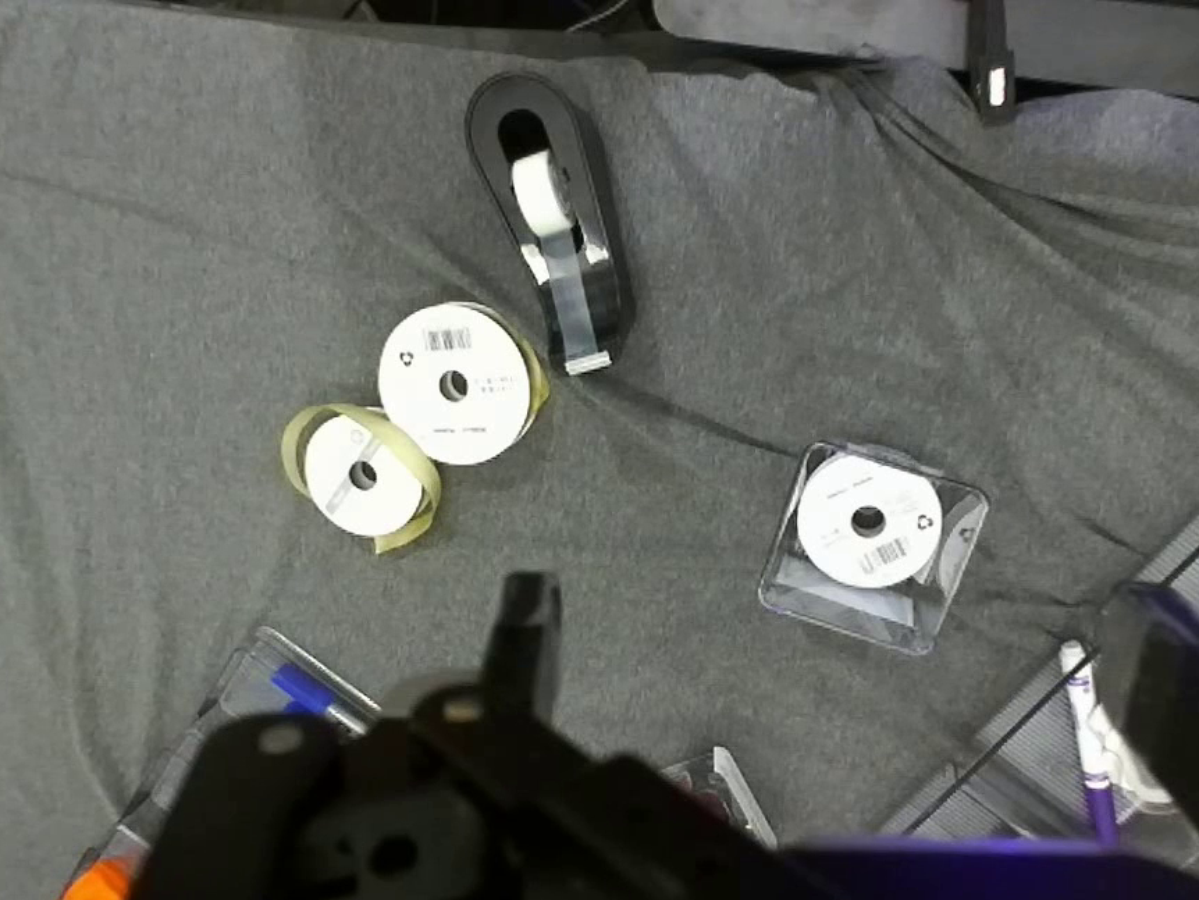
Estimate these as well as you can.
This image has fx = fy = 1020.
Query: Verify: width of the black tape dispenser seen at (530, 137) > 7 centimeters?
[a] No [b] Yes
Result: [a]
